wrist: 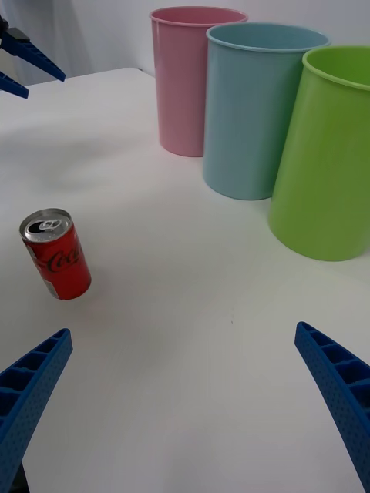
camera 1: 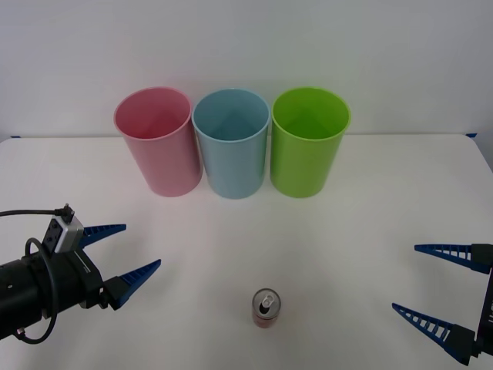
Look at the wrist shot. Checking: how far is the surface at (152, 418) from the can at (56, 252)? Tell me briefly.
Close to 18 cm.
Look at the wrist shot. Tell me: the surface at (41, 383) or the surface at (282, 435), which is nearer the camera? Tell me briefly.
Looks like the surface at (41, 383).
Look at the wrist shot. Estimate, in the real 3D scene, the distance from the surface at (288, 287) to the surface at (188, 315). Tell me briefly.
Roughly 13 cm.
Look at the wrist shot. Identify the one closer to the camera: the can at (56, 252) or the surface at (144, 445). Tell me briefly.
The surface at (144, 445), by the look of it.
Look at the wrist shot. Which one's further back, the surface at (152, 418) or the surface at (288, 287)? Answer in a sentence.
My answer is the surface at (288, 287).
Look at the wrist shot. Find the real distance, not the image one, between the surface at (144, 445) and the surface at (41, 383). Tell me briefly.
Close to 19 cm.
